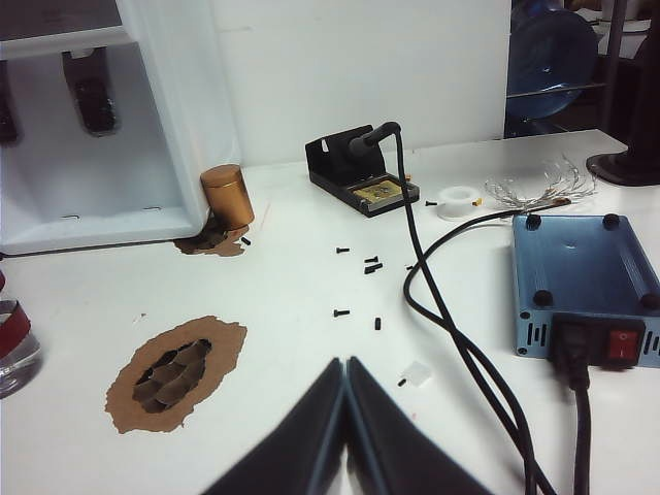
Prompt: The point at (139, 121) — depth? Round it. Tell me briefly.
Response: Measured from the camera, the point at (139, 121) is 51 cm away.

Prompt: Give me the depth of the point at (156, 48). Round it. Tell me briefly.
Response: The camera is separated from the point at (156, 48) by 46 cm.

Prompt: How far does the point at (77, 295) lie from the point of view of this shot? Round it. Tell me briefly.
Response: In this image, the depth of the point at (77, 295) is roughly 48 cm.

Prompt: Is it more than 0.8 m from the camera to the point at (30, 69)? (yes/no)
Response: no

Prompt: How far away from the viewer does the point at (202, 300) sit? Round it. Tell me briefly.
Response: The point at (202, 300) lies at roughly 44 cm from the camera.

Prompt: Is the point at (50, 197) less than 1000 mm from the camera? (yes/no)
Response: yes

